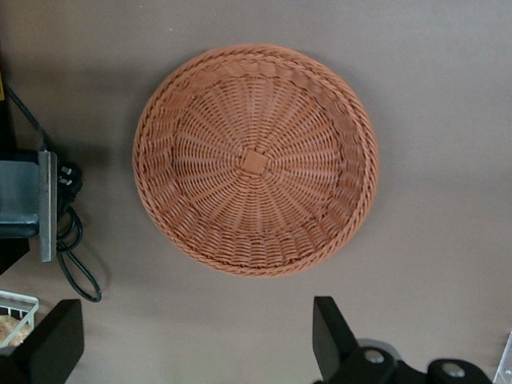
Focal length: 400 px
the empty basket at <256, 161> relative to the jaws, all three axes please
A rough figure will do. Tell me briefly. Approximately 22 millimeters to the right, 6 millimeters up and 346 millimeters forward.
